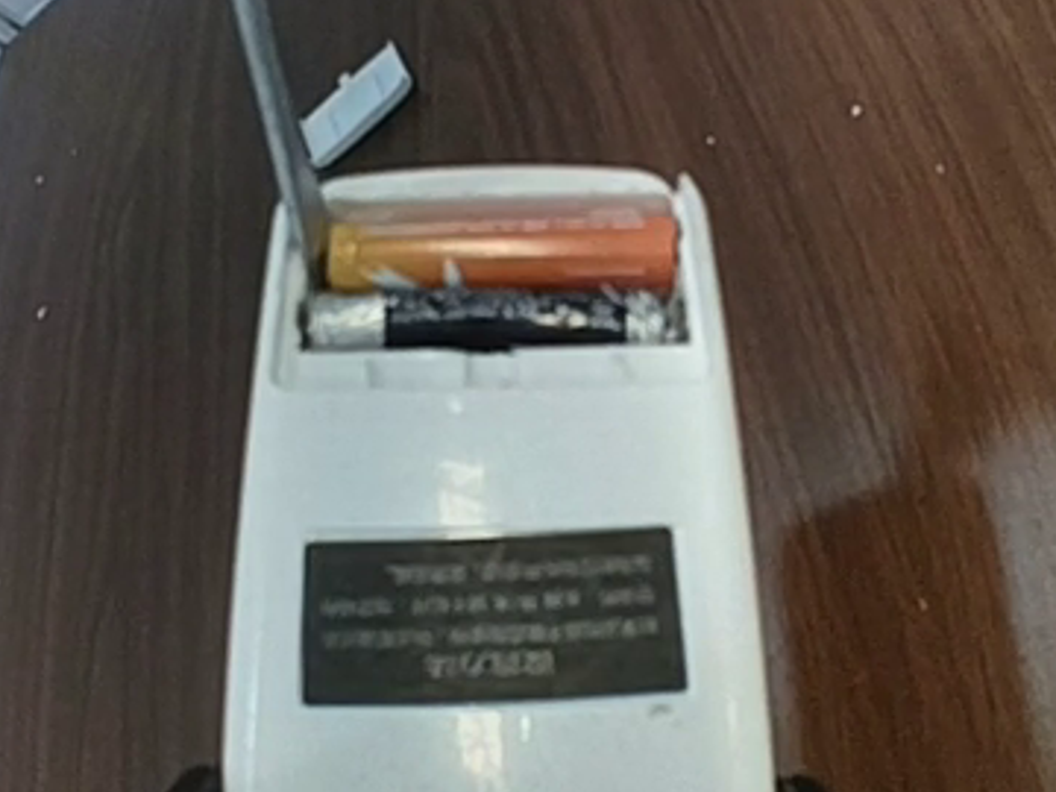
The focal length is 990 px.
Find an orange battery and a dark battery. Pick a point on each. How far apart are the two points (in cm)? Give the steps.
Orange battery: at (547, 244), depth ≈ 11.9 cm
Dark battery: at (456, 318), depth ≈ 11.4 cm
Gap in the image plane ≈ 1.4 cm
Depth gap = 11.9 - 11.4 = 0.5 cm
Total distance = sqrt(gap in the image plane^2 + depth gap^2) = sqrt(1.4^2 + 0.5^2) = 1.5 cm
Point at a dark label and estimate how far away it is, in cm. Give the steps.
Position in the image: (567, 611)
Edge pixels: (303, 627), (678, 610)
Apparent size = sqrt((678 - 303)^2 + (627 - 610)^2) = 375 px
True size ≈ 3.6 cm
Depth = focal length * true size / apparent size = 990 * 3.6 / 375 = 9.5 cm
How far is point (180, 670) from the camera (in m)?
0.309
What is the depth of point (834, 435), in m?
0.214
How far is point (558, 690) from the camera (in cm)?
8.7
